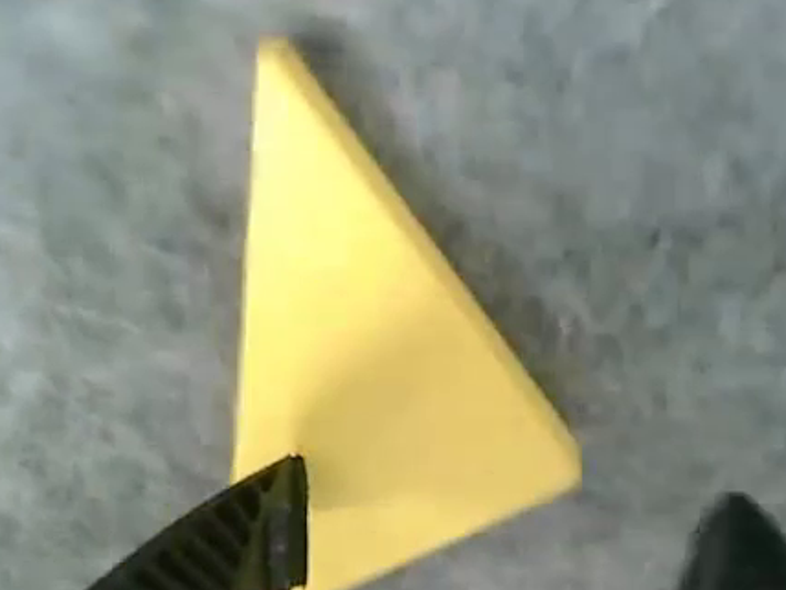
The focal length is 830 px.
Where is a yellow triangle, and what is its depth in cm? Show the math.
Position in the image: (377, 374)
Endpoints: (251, 148), (433, 550)
Span in the image = √((433 − 251)² + (550 − 148)²) = 441 px
Physical span ≈ 6.5 cm
Distance = focal length × physical span ÷ span in the image = 830 × 6.5 ÷ 441 = 12.2 cm
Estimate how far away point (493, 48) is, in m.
0.098
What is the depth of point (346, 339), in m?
0.111
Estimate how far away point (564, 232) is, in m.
0.108
